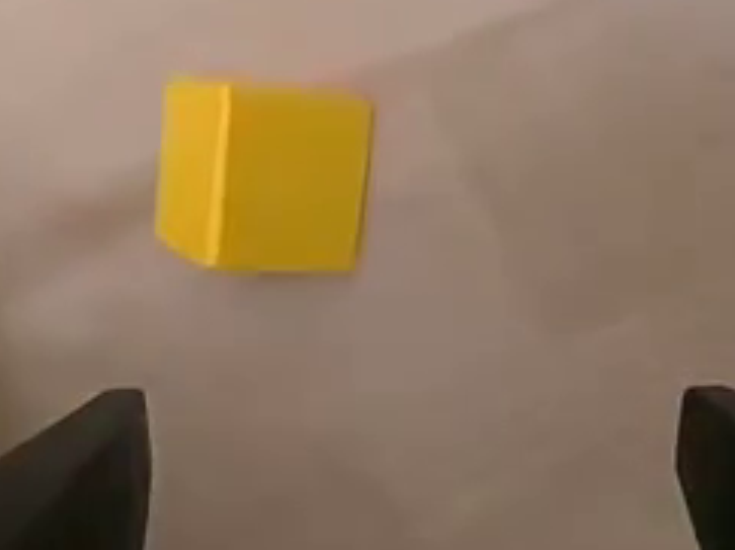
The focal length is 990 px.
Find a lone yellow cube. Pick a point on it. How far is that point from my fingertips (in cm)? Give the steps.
Where the fingertips would meet: at (406, 440), depth ≈ 11.0 cm
Lone yellow cube: at (265, 177), depth ≈ 17.2 cm
Forward = object depth − fingertip depth = 17.2 − 11.0 = 6.2 cm
Right of the fingertips ≈ -1.9 cm
Down from the fingertips ≈ -3.5 cm
Straight-line distance = √(forward² + right² + down²) = √(6.2² + (-1.9)² + (-3.5)²) = 7.4 cm
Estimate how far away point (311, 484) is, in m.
0.196
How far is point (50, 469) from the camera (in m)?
0.082
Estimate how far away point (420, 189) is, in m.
0.177
